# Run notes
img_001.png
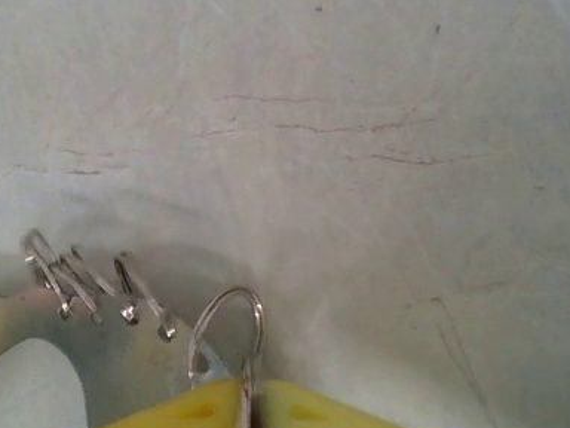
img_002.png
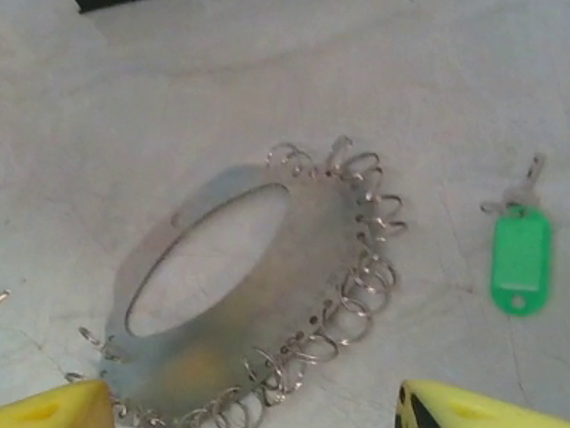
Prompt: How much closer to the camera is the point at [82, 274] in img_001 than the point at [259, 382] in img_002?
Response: 140 mm

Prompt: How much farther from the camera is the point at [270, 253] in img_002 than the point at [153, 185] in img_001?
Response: 184 mm

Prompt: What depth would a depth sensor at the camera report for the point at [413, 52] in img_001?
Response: 98 mm

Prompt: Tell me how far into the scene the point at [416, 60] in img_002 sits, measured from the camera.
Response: 339 mm

